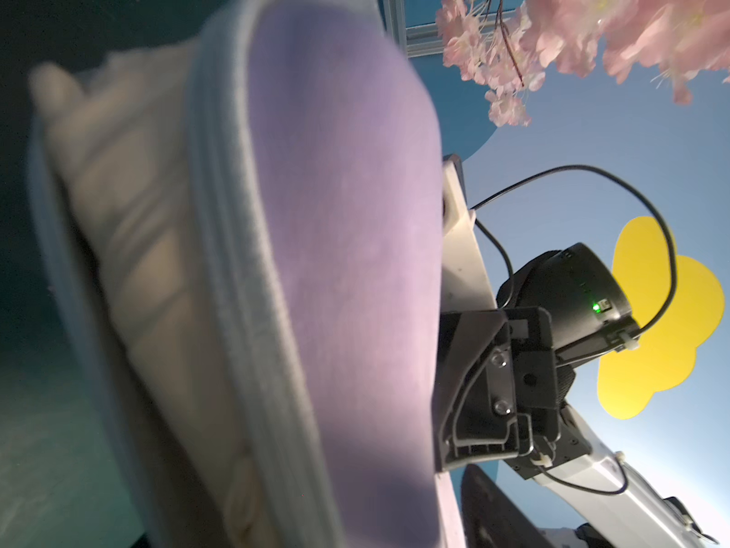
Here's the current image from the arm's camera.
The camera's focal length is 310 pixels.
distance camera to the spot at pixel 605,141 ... 62.8 centimeters
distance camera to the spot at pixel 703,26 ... 17.7 centimeters
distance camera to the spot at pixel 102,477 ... 13.8 centimeters
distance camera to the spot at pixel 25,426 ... 10.8 centimeters
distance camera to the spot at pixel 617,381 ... 64.0 centimeters
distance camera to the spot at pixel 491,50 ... 43.4 centimeters
